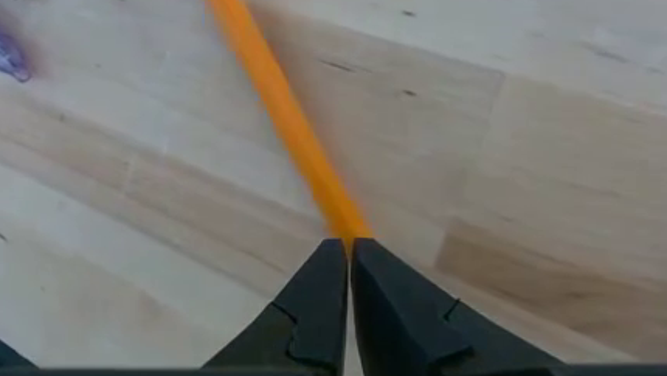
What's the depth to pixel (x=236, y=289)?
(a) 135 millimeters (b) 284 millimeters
a
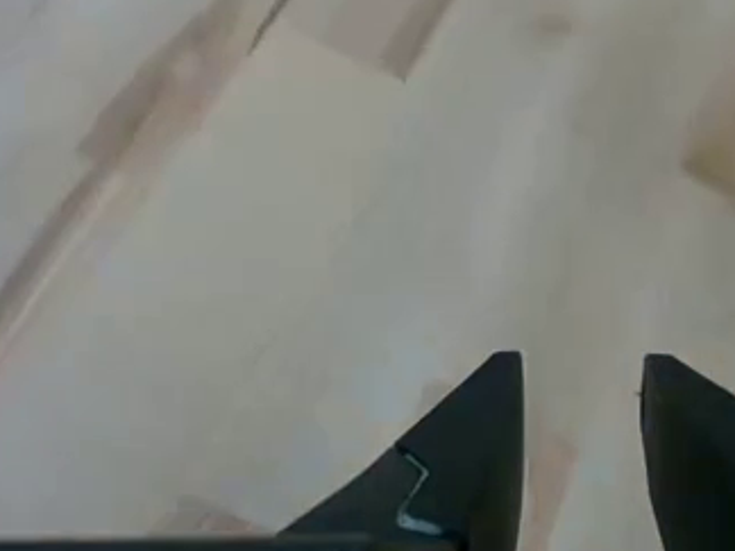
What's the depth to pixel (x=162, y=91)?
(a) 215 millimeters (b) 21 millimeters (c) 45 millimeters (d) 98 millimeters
a
